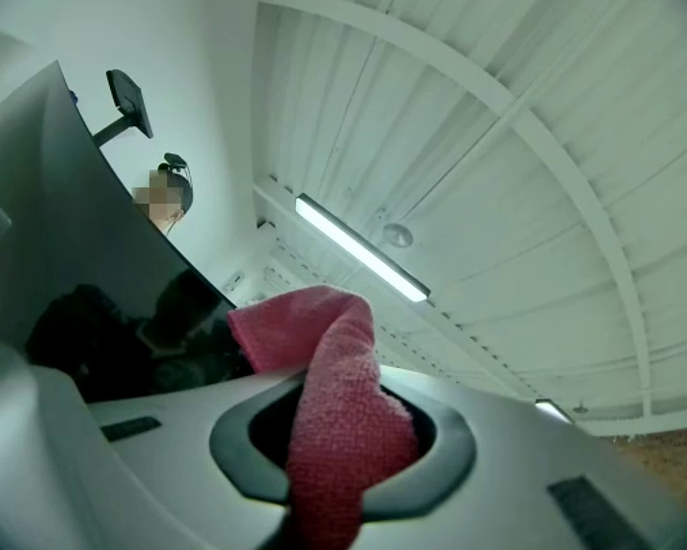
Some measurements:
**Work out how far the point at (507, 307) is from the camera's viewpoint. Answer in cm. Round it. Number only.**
153

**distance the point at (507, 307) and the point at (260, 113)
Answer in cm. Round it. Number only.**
267

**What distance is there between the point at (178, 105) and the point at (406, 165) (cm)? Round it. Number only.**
143

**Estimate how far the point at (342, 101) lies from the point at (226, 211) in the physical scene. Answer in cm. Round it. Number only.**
160

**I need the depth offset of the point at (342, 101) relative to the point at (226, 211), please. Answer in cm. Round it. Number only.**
-91

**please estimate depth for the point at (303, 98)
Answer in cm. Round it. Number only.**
114

